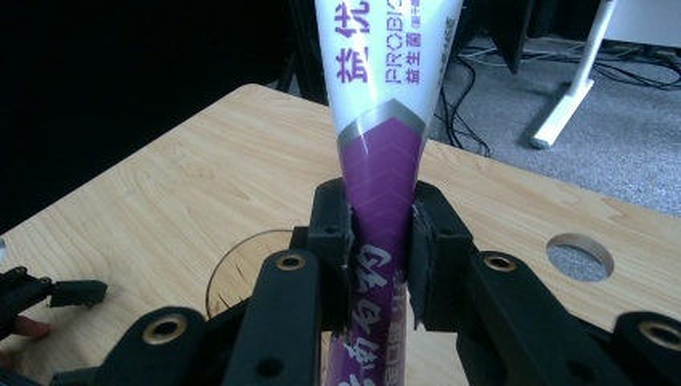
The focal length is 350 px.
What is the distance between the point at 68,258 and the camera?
386 millimetres

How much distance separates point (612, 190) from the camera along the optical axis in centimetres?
104.7

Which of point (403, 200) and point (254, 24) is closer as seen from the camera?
point (403, 200)

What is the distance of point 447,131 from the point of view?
1378mm

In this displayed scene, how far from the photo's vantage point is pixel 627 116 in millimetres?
1268

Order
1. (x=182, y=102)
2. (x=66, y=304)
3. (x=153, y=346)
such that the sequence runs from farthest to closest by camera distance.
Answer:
(x=182, y=102)
(x=66, y=304)
(x=153, y=346)

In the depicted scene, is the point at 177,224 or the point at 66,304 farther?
the point at 177,224

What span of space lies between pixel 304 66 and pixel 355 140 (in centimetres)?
141.2

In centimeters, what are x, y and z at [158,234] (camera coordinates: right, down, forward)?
(-20.4, 4.7, 39.1)

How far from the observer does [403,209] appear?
3.29 inches

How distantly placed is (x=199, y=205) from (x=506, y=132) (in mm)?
1223

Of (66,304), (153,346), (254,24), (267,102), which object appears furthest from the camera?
(254,24)

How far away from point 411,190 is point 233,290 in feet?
0.624

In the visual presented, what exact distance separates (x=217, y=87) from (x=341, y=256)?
3.956ft

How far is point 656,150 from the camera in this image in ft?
3.713

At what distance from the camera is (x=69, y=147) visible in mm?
808

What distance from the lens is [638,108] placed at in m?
1.290

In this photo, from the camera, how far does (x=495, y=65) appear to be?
165.7 centimetres

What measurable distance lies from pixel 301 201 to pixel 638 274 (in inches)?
12.27

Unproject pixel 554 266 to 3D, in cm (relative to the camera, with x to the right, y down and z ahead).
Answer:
(18.5, 6.3, 29.9)

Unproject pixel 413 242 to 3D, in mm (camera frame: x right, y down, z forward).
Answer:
(18, 12, 86)

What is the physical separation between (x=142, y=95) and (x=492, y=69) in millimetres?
1463
